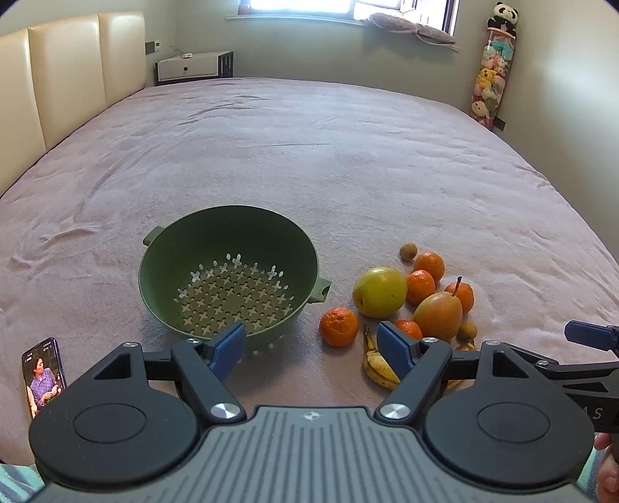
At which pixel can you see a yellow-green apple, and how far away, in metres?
[380,286], 0.327 metres

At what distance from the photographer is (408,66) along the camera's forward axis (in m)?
1.845

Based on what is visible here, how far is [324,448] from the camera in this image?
0.050 metres

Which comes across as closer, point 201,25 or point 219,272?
point 219,272

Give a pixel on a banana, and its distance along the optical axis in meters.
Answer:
(377, 368), 0.277 meters

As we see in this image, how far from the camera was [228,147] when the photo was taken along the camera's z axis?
26.25 inches

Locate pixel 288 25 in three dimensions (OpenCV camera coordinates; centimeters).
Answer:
(-16.9, -174.7, 163.8)

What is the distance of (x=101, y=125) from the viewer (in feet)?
2.723

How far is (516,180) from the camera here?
745mm

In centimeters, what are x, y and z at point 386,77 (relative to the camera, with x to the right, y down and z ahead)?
(59.8, -144.3, 191.6)

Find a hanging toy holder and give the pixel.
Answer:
[491,74]

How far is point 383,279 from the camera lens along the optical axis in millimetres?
330

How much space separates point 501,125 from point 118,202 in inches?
104.73

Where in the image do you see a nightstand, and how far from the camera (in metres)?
(194, 70), 1.513 metres

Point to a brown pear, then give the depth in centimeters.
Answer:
(439, 315), 30.7 centimeters

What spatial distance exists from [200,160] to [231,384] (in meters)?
0.517

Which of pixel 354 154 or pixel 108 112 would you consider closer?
pixel 354 154

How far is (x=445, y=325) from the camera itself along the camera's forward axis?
305 millimetres

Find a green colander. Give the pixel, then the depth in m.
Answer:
[228, 271], 0.382 m

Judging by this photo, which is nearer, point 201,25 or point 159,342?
point 159,342

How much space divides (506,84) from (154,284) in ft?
8.985

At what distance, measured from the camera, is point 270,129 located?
76.6cm

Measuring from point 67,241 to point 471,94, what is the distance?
2.809 metres
